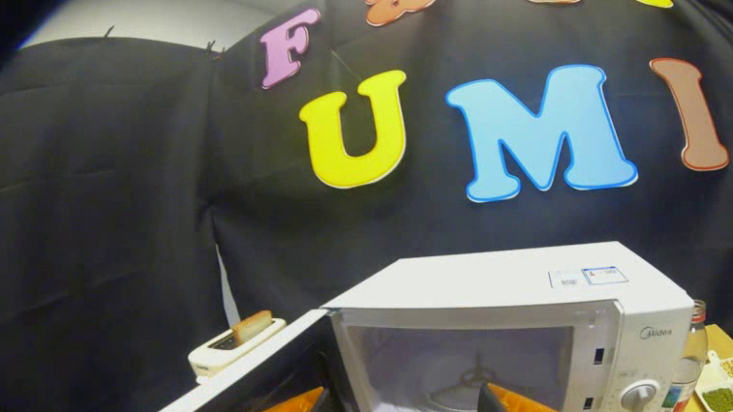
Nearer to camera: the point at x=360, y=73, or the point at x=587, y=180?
The point at x=587, y=180
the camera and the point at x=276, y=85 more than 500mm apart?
Yes
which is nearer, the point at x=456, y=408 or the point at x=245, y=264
The point at x=456, y=408
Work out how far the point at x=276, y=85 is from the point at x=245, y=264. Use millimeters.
About 662mm
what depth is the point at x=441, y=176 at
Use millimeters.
About 666mm
